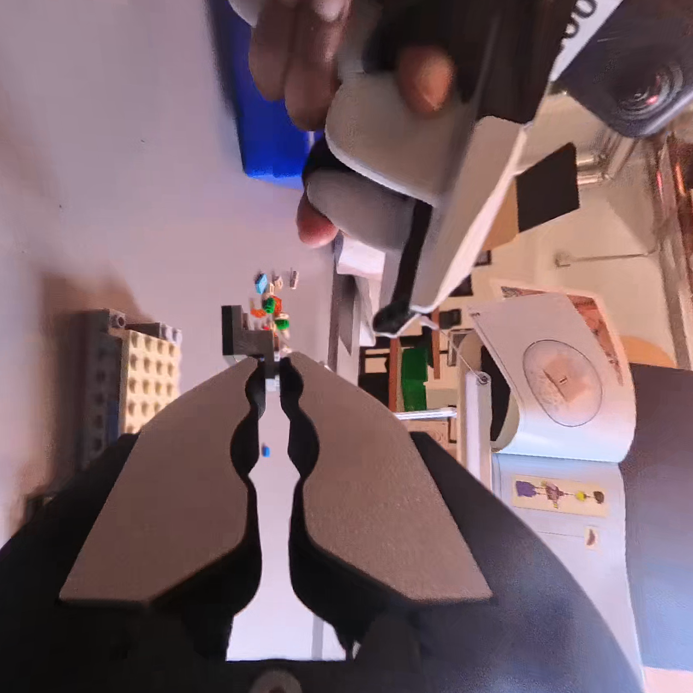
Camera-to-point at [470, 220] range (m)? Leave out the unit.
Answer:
0.147
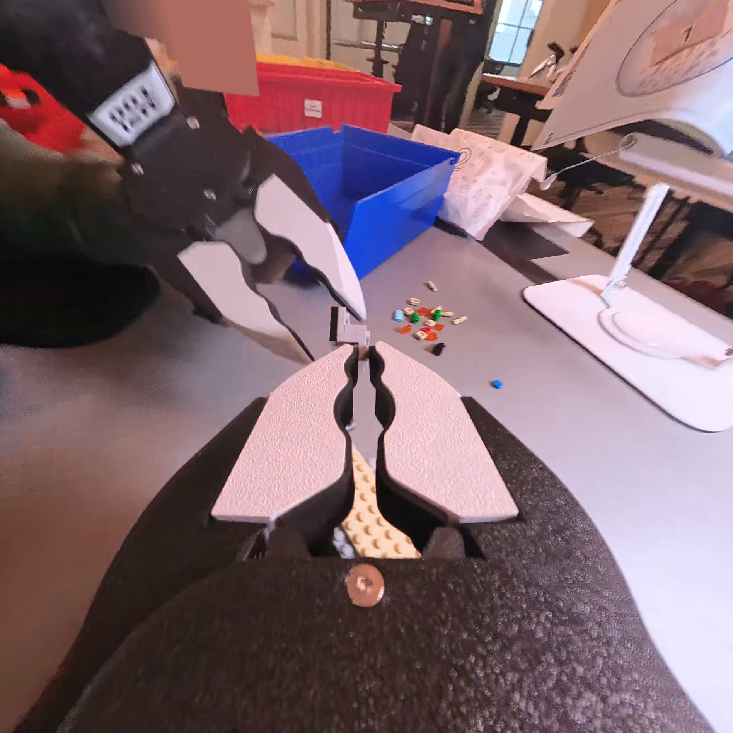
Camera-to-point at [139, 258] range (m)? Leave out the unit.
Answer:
0.286
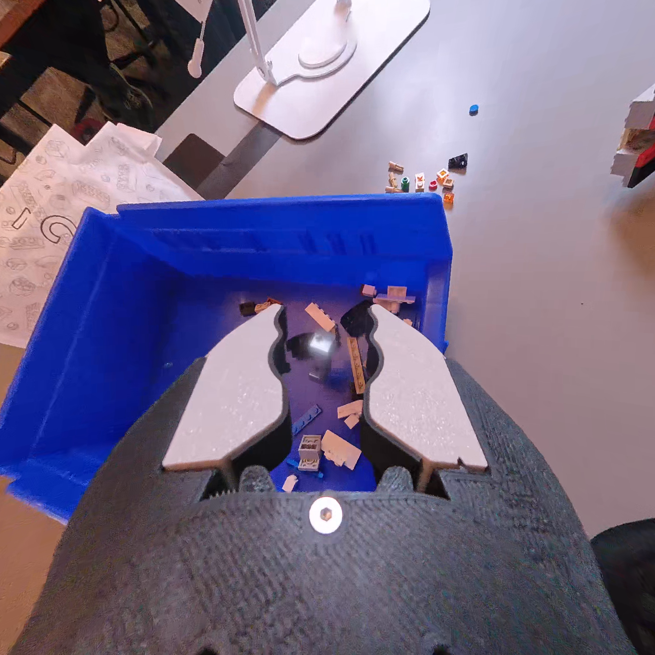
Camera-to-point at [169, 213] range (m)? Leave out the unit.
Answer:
0.210
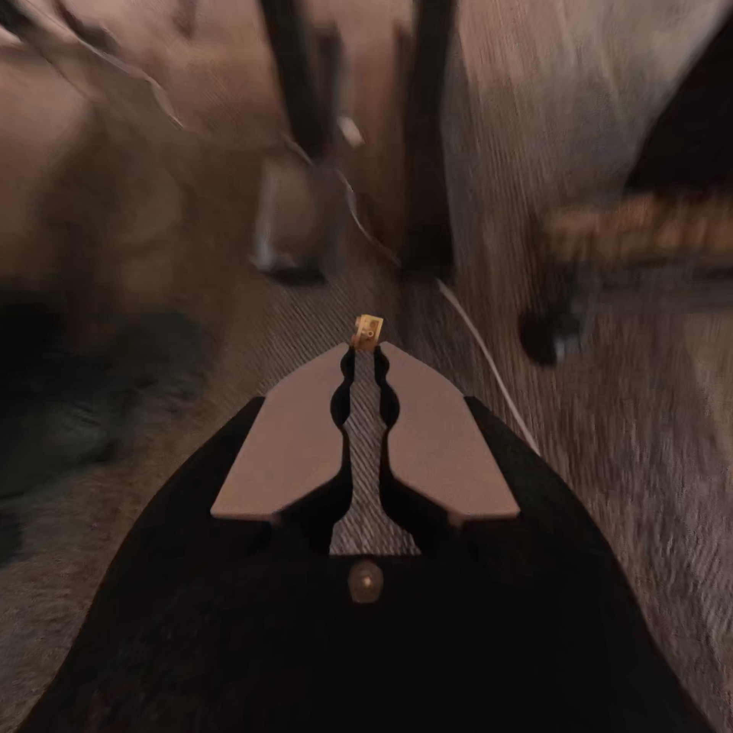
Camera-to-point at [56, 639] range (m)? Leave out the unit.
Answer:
0.328
